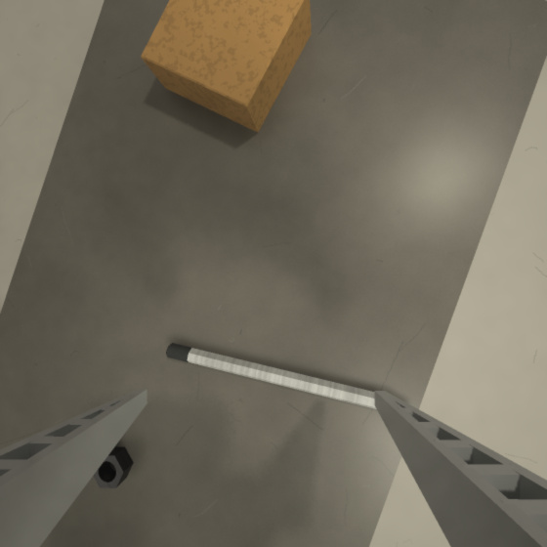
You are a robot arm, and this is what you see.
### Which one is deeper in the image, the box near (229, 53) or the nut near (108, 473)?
The nut.

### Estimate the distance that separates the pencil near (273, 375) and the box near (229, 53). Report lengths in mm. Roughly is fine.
About 178 mm.

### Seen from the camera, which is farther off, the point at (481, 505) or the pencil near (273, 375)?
The pencil near (273, 375).

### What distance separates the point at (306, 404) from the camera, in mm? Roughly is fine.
About 173 mm.

